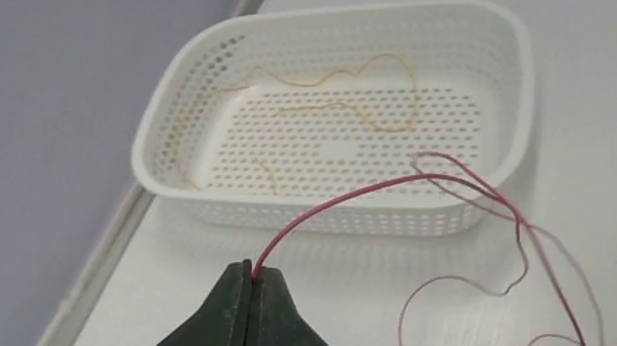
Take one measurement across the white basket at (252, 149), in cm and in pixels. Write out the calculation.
Actual size: about 35.5 cm
Edges: (137, 133), (533, 95)
Size in the image = sqrt((533 - 137)^2 + (133 - 95)^2) = 398 px
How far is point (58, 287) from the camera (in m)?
0.588
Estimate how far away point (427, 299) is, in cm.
47.7
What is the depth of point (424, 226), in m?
0.473
